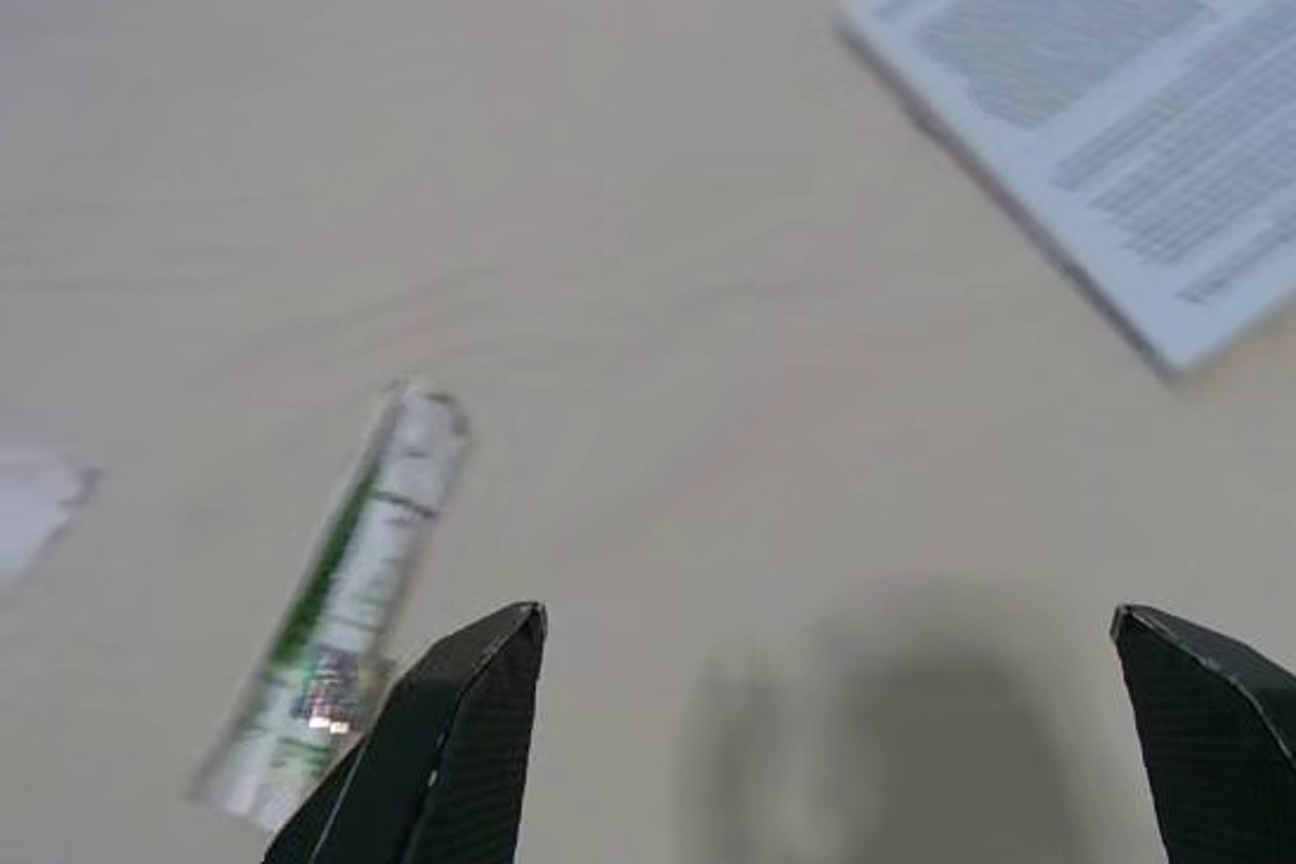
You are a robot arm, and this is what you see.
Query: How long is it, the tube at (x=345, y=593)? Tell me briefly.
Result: Along its longest axis, the tube at (x=345, y=593) measures 143 mm.
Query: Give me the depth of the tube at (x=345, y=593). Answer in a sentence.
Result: Looking through the camera, the tube at (x=345, y=593) is about 300 mm away.
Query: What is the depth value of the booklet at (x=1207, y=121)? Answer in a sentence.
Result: The photo places the booklet at (x=1207, y=121) at a depth of 299 mm.
